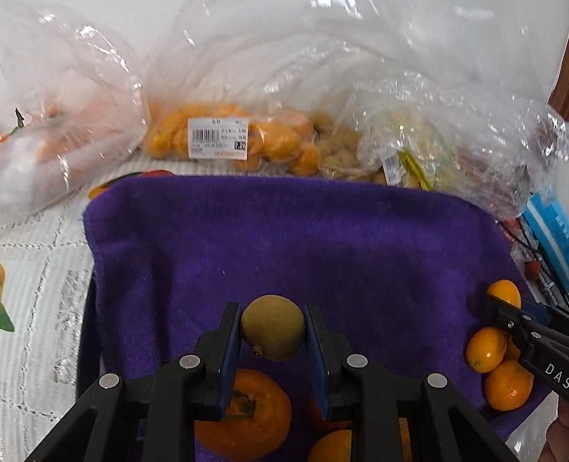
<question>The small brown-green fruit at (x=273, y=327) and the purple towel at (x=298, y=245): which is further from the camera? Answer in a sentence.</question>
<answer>That would be the purple towel.</answer>
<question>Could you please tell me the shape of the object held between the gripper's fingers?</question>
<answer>It is round.</answer>
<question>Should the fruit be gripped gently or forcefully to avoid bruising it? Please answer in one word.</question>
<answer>Gently</answer>
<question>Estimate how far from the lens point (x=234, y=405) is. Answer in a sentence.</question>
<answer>The depth is 0.082 m.</answer>
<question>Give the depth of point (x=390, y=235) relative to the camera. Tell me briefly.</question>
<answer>Roughly 0.215 m from the viewpoint.</answer>
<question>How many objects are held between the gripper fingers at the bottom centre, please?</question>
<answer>Just one</answer>
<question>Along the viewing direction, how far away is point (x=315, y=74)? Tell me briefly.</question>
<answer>0.185 m, roughly.</answer>
